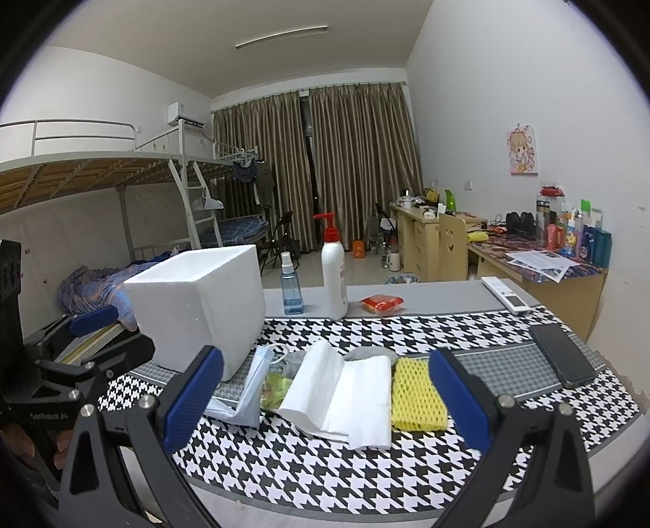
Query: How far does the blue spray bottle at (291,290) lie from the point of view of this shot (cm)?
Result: Seen from the camera, the blue spray bottle at (291,290) lies at a depth of 50.3 centimetres.
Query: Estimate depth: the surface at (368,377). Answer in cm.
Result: The depth of the surface at (368,377) is 27.0 centimetres.
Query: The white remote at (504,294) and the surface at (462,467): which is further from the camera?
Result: Between the white remote at (504,294) and the surface at (462,467), the one lying at greater depth is the white remote at (504,294).
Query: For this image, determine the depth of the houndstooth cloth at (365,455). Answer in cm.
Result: From the viewpoint of this photo, the houndstooth cloth at (365,455) is 20.2 centimetres away.
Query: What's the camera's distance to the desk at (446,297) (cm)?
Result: The distance between the lens and the desk at (446,297) is 51.1 centimetres.
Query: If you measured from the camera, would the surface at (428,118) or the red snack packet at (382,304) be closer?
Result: Of the surface at (428,118) and the red snack packet at (382,304), the one in front from the camera's view is the red snack packet at (382,304).
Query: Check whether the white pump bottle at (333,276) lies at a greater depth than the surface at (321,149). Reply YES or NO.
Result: NO
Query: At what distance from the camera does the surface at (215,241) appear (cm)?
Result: In camera coordinates, the surface at (215,241) has a depth of 301.4 centimetres.
